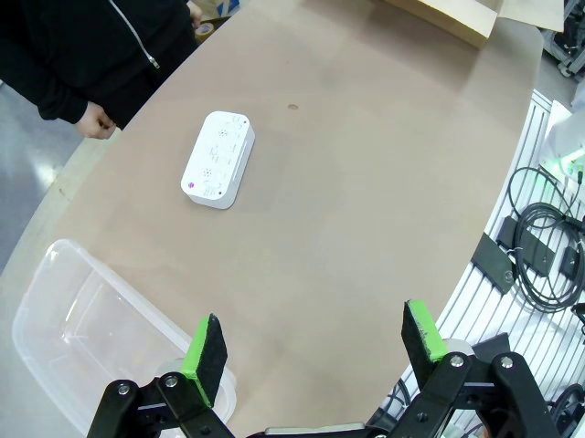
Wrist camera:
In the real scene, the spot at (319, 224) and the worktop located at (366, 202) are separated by seven centimetres, point to point.
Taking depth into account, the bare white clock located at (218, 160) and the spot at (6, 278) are one hundred eighty-nine centimetres apart.
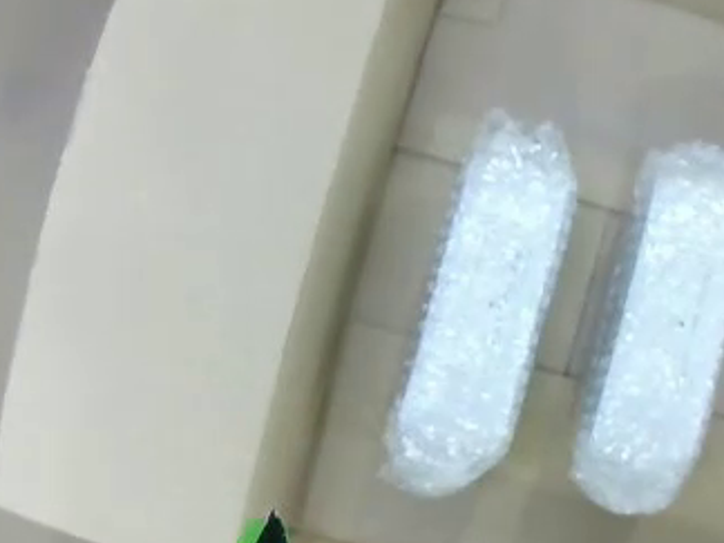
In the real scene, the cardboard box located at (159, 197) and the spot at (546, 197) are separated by seventeen centimetres, point to point.
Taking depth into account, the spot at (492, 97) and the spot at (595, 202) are eight centimetres apart.
